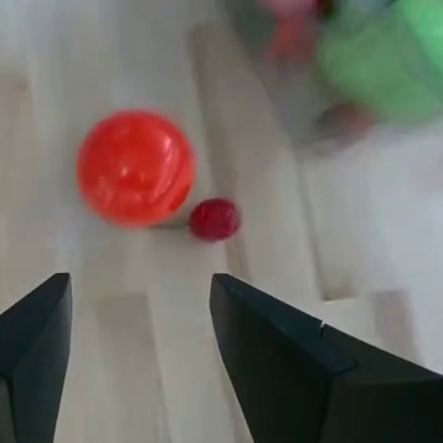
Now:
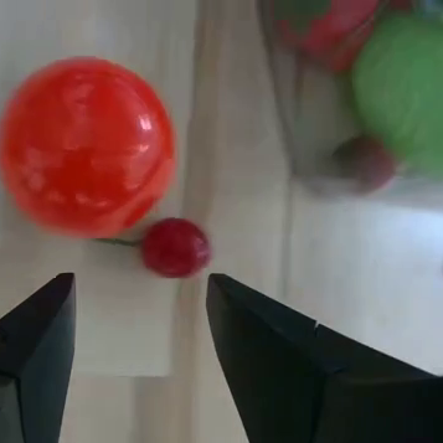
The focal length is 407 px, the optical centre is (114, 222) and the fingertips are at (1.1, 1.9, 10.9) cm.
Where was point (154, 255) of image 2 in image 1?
[199, 229]
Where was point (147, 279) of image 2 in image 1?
[198, 248]
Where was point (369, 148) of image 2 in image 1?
[345, 111]
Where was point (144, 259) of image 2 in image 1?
[193, 234]
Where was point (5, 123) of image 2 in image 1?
[80, 164]
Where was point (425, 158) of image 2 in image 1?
[387, 110]
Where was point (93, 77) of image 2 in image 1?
[128, 123]
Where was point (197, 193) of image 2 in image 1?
[223, 177]
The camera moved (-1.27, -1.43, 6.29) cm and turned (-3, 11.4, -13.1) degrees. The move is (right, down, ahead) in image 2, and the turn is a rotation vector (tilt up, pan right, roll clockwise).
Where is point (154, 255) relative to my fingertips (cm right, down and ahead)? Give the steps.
Same point in image 1: (199, 229)
Lens distortion: small
With the camera's turn undone = (199, 229) rotated by (3, -11.4, 13.1) degrees = (116, 217)
Shift in x = 116 - 154 = -38 px
Pixels from centre = 116 - 114 = 2 px
Depth = (focal length * move right - pixels from centre * move ahead) / shift = (407 * (-1.27) - 2 * 6.29) / (-38) = (-516.89 - 12.58) / (-38) = -529.47 / (-38) = 13.9 cm
Right of the camera = (x - centre x) * depth / focal length = (154 - 114) * 13.9 / 407 = 1.4 cm
Down from the camera = (y - centre y) * depth / focal length = (255 - 222) * 13.9 / 407 = 1.1 cm
From the fingertips = (right, down, depth) - fingertips = (1.4, 1.1, 13.9) - (1.1, 1.9, 10.9) = (0.3, -0.8, 3.0) cm
Is that point where the fingertips would close? no
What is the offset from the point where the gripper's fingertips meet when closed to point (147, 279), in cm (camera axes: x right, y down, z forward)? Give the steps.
Same point in image 1: (198, 248)
Lens distortion: small
With the camera's turn undone = (198, 248) rotated by (3, -11.4, 13.1) degrees = (111, 235)
Shift in y = 235 - 279 = -44 px
Pixels from centre = 235 - 222 = 13 px
Depth = (focal length * move down - pixels from centre * move ahead) / shift = (407 * (-1.43) - 13 * 6.29) / (-44) = (-582.01 - 81.77) / (-44) = -663.78 / (-44) = 15.1 cm
Right of the camera = (x - centre x) * depth / focal length = (147 - 114) * 15.1 / 407 = 1.2 cm
Down from the camera = (y - centre y) * depth / focal length = (279 - 222) * 15.1 / 407 = 2.1 cm
From the fingertips = (right, down, depth) - fingertips = (1.2, 2.1, 15.1) - (1.1, 1.9, 10.9) = (0.1, 0.2, 4.2) cm
Is that point where the fingertips would close? no
